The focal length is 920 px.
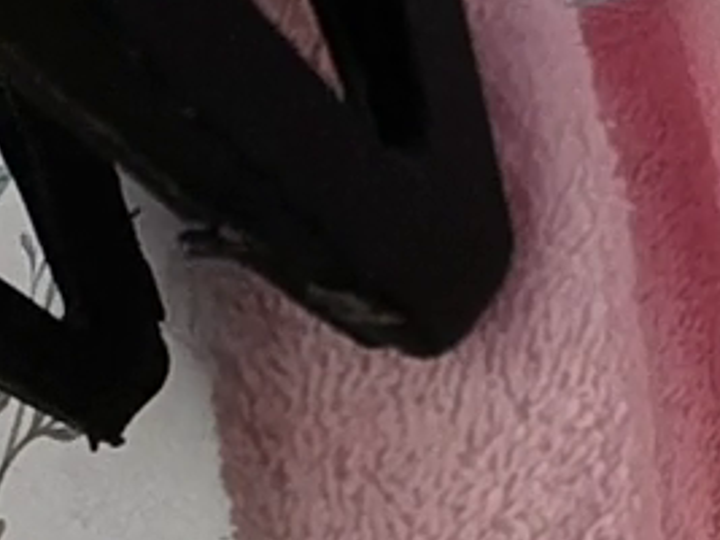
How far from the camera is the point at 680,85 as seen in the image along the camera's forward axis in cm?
10.3

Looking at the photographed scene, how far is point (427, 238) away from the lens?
0.070 metres

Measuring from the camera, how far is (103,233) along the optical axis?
0.379 ft

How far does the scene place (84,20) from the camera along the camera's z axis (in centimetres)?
4.9

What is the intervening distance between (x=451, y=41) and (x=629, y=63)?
4.3cm

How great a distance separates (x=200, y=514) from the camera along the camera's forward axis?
0.413ft

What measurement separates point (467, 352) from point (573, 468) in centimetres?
1.3

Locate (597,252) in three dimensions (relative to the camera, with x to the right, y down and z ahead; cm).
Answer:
(2.0, -0.2, 7.6)

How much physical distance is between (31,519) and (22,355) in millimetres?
44

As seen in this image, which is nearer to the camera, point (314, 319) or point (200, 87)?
point (200, 87)

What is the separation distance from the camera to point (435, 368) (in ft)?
0.242

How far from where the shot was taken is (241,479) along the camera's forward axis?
0.079 metres

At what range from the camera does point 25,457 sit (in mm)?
137

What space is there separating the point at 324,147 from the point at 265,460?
29 millimetres

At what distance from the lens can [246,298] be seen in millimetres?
81

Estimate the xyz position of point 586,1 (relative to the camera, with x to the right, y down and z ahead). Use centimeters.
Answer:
(3.3, -4.1, 13.2)

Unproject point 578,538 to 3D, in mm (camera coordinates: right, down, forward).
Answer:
(18, 22, 71)

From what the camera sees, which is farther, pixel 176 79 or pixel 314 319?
pixel 314 319

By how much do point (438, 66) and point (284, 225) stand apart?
0.068 feet
